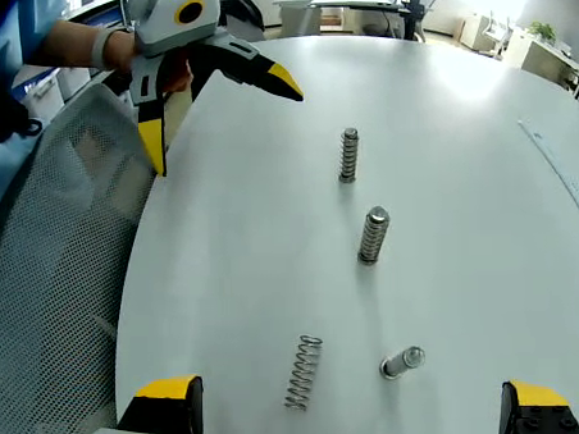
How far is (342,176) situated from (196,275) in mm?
168

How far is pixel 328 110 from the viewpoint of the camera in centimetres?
35.6

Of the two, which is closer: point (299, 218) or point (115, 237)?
point (299, 218)

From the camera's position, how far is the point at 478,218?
0.734 feet

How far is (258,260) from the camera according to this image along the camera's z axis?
223 millimetres

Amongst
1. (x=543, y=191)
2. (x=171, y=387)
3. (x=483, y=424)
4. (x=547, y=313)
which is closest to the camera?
(x=171, y=387)

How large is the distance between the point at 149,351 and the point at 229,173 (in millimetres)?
195

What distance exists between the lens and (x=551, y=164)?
272 millimetres

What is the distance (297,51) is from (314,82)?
0.200 meters

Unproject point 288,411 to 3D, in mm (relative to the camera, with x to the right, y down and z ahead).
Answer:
(-7, 128, 149)

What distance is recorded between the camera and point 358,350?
0.169m

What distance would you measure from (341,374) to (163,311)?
0.501 ft

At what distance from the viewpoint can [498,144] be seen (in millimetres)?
298

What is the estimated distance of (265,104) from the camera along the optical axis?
0.383 m

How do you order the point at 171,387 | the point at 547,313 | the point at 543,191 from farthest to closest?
the point at 543,191
the point at 547,313
the point at 171,387

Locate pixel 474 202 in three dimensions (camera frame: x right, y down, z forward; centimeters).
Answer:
(19.0, -2.1, 23.6)

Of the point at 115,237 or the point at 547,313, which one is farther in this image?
the point at 115,237

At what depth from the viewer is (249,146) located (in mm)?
320

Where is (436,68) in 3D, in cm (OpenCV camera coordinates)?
(29.2, -33.9, 46.6)

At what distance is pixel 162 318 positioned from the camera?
0.201 metres

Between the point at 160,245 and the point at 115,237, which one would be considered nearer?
the point at 160,245

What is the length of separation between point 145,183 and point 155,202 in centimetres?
7.1

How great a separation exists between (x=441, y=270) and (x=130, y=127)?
1.331 feet
